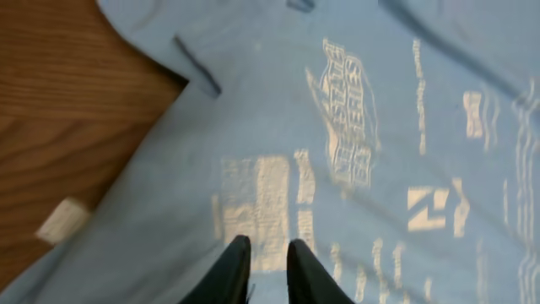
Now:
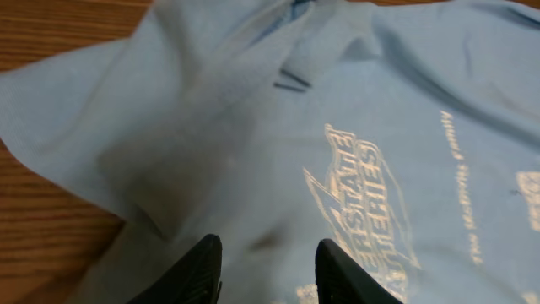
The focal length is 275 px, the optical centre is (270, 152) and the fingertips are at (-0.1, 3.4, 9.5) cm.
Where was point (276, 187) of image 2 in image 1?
[284, 80]
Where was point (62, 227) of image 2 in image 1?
[136, 93]
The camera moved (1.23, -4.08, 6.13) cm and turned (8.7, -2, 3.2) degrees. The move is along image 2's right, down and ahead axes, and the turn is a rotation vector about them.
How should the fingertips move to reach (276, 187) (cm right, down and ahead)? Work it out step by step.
In image 1: (284, 80)
Lens distortion: small
Corrected for the turn = (284, 80) rotated by (-8.7, 2, -3.2) degrees = (290, 122)
Parallax in y = 122 - 187 = -65 px
Pixels from centre = 122 - 152 = -30 px
Depth = (focal length * move down - pixels from centre * move ahead) / parallax = (275 * (-4.08) - (-30) * 6.13) / (-65) = (-1122 - (-183.9)) / (-65) = -938.1 / (-65) = 14.4 cm
Right of the camera = (x - centre x) * depth / focal length = (276 - 270) * 14.4 / 275 = 0.3 cm
Down from the camera = (y - centre y) * depth / focal length = (187 - 152) * 14.4 / 275 = 1.8 cm
From the fingertips = (right, down, depth) - fingertips = (0.3, 1.8, 14.4) - (-0.1, 3.4, 9.5) = (0.4, -1.6, 4.9) cm
Is that point where the fingertips would close? no
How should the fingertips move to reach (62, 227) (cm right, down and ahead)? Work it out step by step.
In image 1: (136, 93)
Lens distortion: small
Corrected for the turn = (136, 93) rotated by (-8.7, 2, -3.2) degrees = (148, 143)
Parallax in x = 148 - 62 = 86 px
Pixels from centre = 148 - 270 = -122 px
Depth = (focal length * move right - pixels from centre * move ahead) / parallax = (275 * 1.23 - (-122) * 6.13) / 86 = (338.25 - (-747.86)) / 86 = 1086.11 / 86 = 12.6 cm
Right of the camera ≈ -9.7 cm
Down from the camera ≈ 3.5 cm
From the fingertips = (right, down, depth) - fingertips = (-9.7, 3.5, 12.6) - (-0.1, 3.4, 9.5) = (-9.6, 0.1, 3.1) cm
Is that point where the fingertips would close? no
